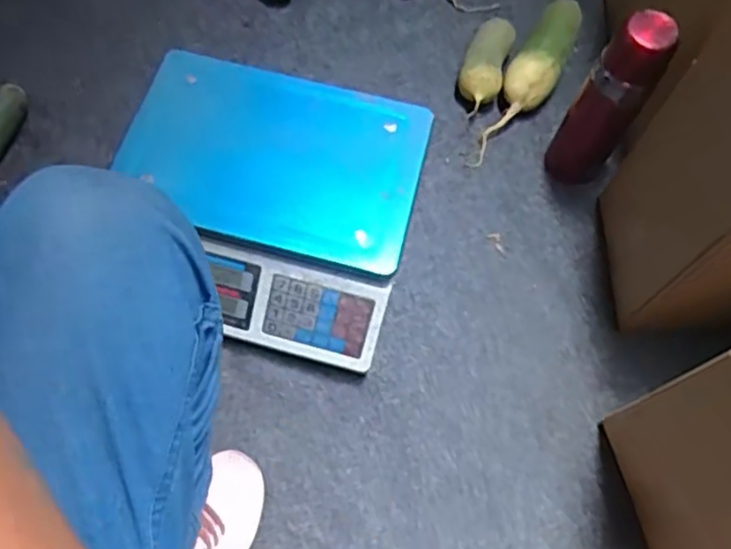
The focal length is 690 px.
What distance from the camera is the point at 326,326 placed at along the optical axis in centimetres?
73.7

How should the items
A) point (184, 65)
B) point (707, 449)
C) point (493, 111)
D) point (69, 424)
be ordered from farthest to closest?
point (493, 111) > point (184, 65) > point (707, 449) > point (69, 424)

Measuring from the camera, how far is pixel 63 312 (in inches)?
12.32

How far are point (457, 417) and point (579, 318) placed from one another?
0.194m

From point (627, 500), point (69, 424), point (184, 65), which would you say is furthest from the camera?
point (184, 65)

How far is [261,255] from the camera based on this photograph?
0.724 m

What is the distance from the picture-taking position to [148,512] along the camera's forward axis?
0.345m

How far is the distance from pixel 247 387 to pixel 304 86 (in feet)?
1.191

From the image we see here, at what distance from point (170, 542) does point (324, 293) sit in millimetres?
387

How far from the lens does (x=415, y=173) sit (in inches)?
30.45

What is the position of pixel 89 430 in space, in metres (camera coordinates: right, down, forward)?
(-0.132, 0.074, 0.319)

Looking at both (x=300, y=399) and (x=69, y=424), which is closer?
(x=69, y=424)

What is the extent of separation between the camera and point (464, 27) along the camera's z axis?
1.013 m

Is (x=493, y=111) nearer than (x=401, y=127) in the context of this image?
No

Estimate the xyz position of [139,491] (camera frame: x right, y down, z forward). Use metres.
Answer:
(-0.114, 0.109, 0.338)

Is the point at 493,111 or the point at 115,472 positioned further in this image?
the point at 493,111

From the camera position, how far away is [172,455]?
13.89 inches

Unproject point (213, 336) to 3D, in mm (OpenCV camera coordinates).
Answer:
(-84, 34, 374)

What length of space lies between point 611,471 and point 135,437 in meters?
0.582

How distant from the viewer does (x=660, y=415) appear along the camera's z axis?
2.239 feet

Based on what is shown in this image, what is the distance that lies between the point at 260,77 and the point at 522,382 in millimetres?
469

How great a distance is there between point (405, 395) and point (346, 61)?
502 mm

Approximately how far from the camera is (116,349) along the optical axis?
1.053ft
